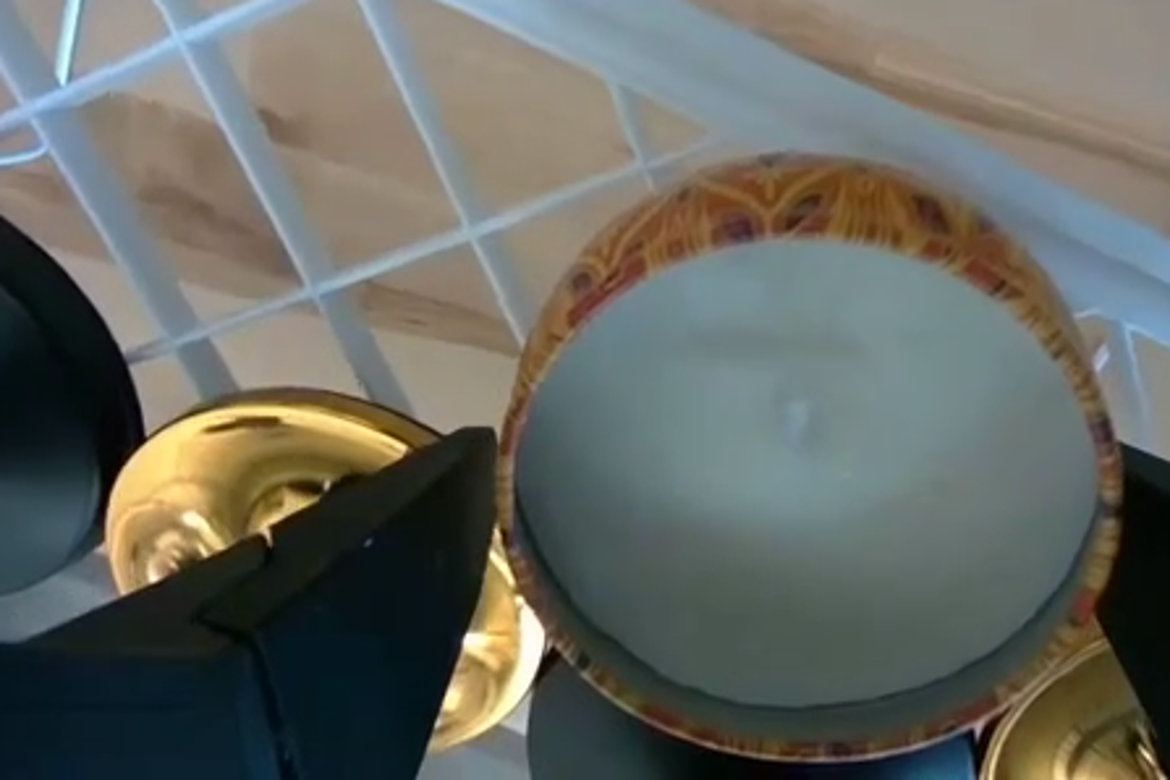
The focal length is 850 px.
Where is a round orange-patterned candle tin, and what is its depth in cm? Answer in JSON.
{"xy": [810, 464], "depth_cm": 8.8}
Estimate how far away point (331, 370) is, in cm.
29.0
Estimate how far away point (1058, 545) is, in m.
0.088
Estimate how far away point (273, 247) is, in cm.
27.5
